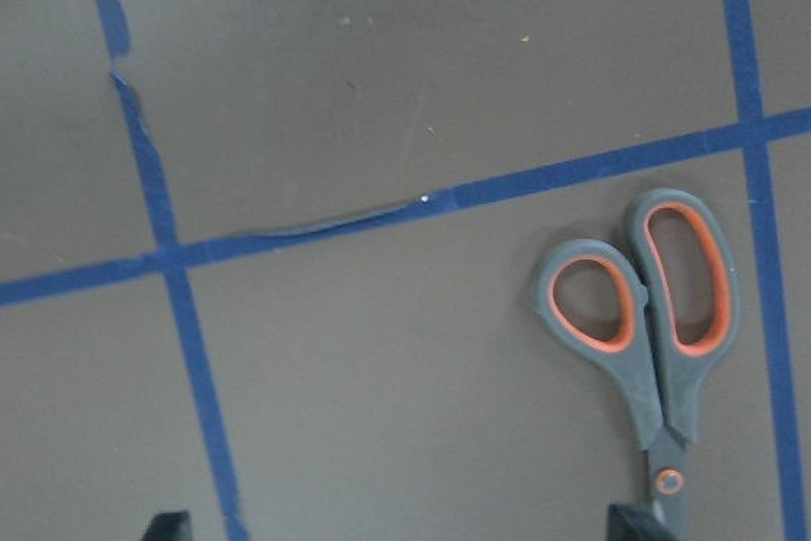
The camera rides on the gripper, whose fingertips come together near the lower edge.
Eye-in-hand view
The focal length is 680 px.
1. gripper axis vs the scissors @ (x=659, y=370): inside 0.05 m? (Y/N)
N
